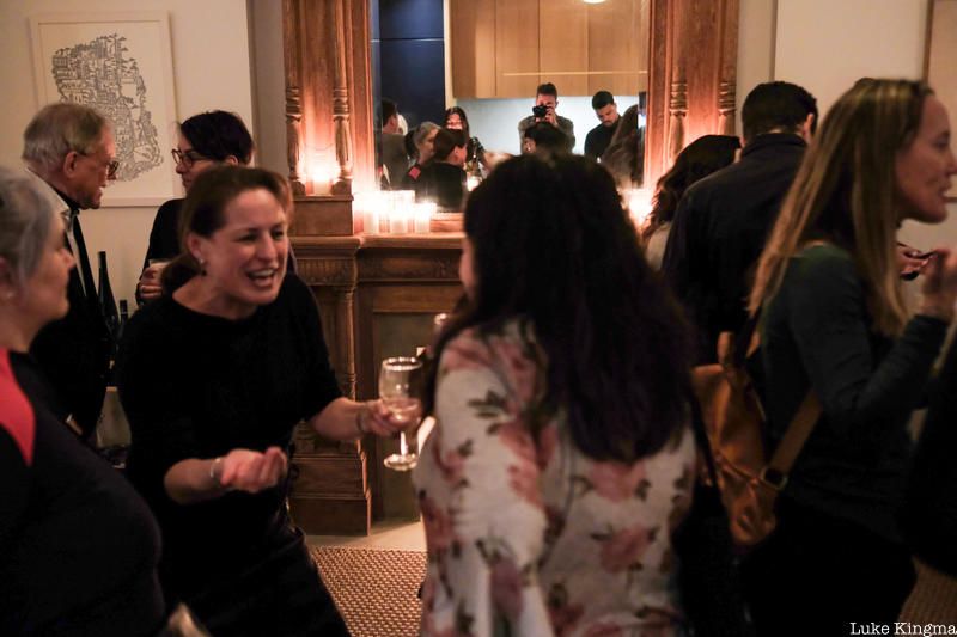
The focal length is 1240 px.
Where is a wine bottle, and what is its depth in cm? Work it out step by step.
Location: (108, 301)
Endpoints: (101, 250), (115, 350)
Span in pixels = √((115 − 101)² + (350 − 250)²) = 101 px
Actual span ≈ 29.3 cm
Distance from the camera = focal length × actual span / span in pixels = 1240 × 29.3 / 101 = 359.7 cm
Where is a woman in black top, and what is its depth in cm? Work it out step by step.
Location: (232, 410)
Endpoints: (225, 166), (243, 632)
Span in pixels = √((243 − 225)² + (632 − 166)²) = 466 px
Actual span ≈ 77.5 cm
Distance from the camera = focal length × actual span / span in pixels = 1240 × 77.5 / 466 = 206.2 cm
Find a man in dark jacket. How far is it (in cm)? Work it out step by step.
Location: (78, 189)
Endpoints: (66, 103), (85, 438)
Span in pixels = √((85 − 66)² + (438 − 103)²) = 336 px
Actual span ≈ 70.7 cm
Distance from the camera = focal length × actual span / span in pixels = 1240 × 70.7 / 336 = 260.9 cm
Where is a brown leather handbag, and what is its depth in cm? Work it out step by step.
Location: (747, 439)
Endpoints: (730, 334), (761, 539)
Span in pixels = √((761 − 730)² + (539 − 334)²) = 207 px
Actual span ≈ 32.1 cm
Distance from the camera = focal length × actual span / span in pixels = 1240 × 32.1 / 207 = 192.3 cm
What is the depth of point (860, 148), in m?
1.834
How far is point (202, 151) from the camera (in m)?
2.811
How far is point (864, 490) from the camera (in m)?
1.817
